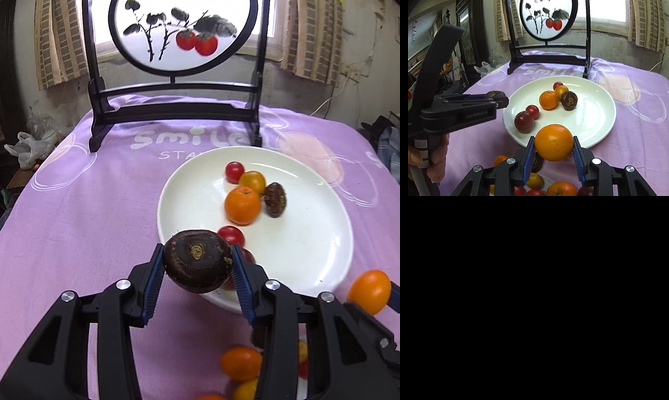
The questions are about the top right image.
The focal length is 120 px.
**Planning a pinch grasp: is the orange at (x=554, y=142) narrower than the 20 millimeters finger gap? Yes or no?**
no

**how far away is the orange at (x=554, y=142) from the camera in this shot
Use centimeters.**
10.0 centimeters

